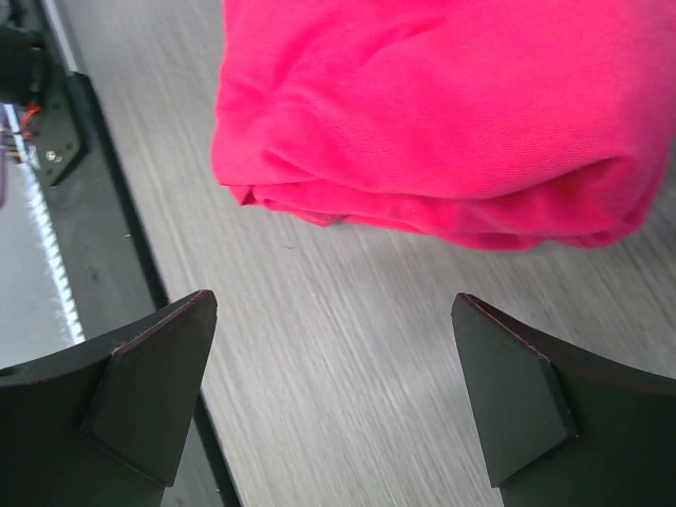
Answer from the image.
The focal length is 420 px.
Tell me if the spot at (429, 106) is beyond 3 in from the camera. yep
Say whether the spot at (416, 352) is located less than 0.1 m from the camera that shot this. nope
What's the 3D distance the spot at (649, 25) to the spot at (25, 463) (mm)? roughly 164 mm
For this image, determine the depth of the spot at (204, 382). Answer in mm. roughly 284 mm
